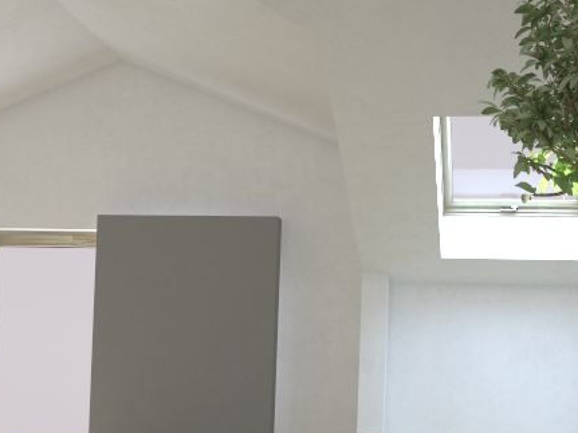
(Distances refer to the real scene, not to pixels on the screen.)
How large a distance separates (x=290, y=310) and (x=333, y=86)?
3537 mm

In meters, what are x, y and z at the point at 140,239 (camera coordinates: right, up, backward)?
(-1.29, -0.20, -10.35)

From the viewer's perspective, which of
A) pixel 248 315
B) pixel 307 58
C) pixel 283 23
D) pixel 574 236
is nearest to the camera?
pixel 283 23

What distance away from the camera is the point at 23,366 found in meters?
10.9

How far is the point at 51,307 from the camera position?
10945mm

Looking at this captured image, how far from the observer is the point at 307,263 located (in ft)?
34.1

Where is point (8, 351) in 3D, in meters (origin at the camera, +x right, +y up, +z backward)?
(-2.61, -1.26, -10.95)

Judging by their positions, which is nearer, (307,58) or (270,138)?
(307,58)

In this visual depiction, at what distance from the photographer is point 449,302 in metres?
9.30

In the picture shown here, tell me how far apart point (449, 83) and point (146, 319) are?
4.17 meters

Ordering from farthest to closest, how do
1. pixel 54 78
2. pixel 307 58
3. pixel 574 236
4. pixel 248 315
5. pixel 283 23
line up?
pixel 54 78
pixel 248 315
pixel 574 236
pixel 307 58
pixel 283 23

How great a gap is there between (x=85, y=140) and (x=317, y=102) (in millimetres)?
2894

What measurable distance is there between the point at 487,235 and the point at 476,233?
0.26ft

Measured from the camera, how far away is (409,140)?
7.63 meters

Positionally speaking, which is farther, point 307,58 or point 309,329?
point 309,329

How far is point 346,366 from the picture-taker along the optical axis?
10203 mm

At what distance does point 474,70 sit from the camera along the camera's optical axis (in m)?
6.95

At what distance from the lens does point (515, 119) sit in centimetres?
316

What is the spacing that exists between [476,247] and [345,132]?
6.06 ft

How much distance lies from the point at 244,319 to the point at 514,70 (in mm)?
3958

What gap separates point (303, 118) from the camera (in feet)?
32.3

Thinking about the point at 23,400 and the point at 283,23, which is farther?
the point at 23,400

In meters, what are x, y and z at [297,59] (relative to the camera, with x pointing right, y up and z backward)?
(0.05, 0.98, -7.66)
